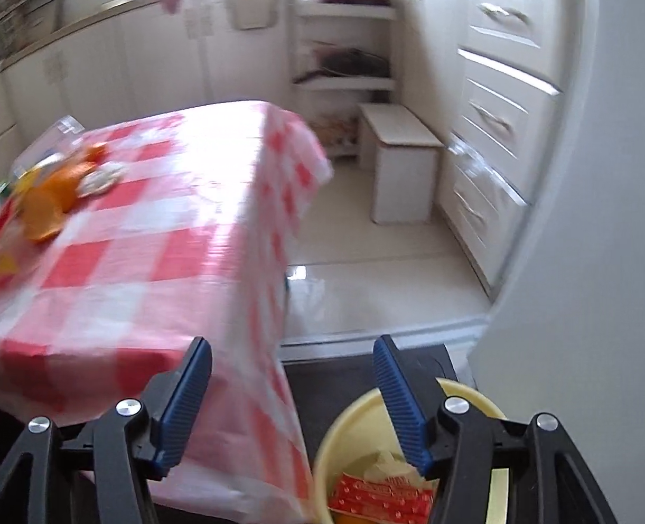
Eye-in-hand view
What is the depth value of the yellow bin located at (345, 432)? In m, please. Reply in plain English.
The distance from the camera to the yellow bin located at (345, 432) is 0.307 m.
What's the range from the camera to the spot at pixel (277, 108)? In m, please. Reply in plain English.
The estimated depth of the spot at pixel (277, 108) from the camera is 0.542 m.
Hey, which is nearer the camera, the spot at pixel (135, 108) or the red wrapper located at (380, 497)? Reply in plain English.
In the comparison between the spot at pixel (135, 108) and the red wrapper located at (380, 497), the closer to the camera is the red wrapper located at (380, 497).
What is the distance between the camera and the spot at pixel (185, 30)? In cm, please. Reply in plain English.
From where the picture was taken, the spot at pixel (185, 30) is about 99.8 cm away.
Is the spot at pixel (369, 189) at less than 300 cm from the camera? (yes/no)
yes
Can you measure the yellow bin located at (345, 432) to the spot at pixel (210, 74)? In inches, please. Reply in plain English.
The 3D distance between the yellow bin located at (345, 432) and the spot at pixel (210, 74) comes to 54.5 in.
